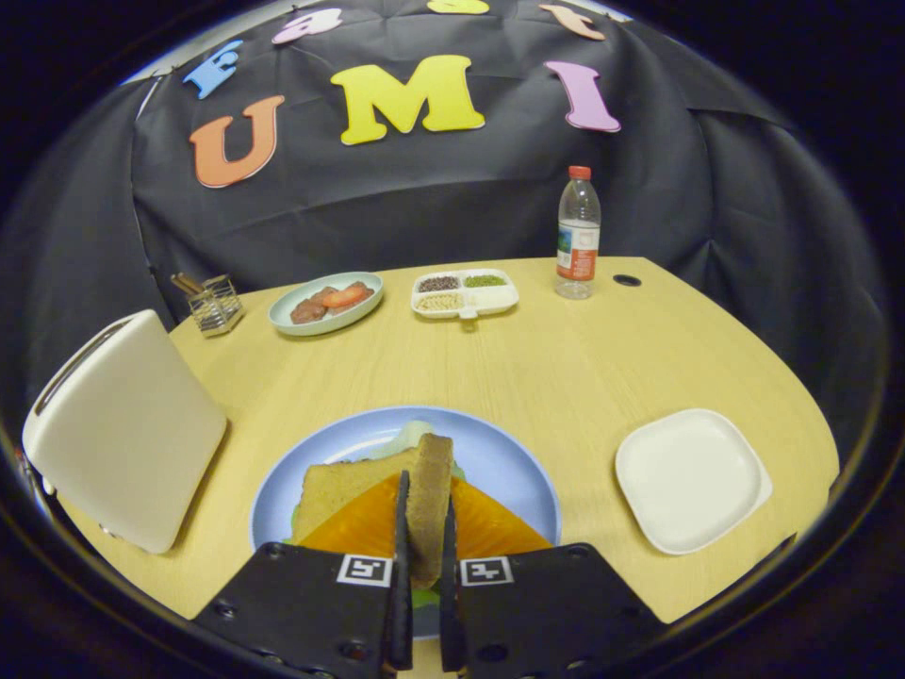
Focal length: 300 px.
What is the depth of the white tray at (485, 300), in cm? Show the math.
Real size ≈ 16.4 cm
Opposite edges: (412, 293), (518, 293)
Size in the image = 518 − 412 = 106 px
Distance from the camera = focal length × real size ÷ size in the image = 300 × 16.4 ÷ 106 = 46.4 cm
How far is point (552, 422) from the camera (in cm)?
24.4
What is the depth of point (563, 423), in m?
0.240
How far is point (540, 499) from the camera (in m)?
0.165
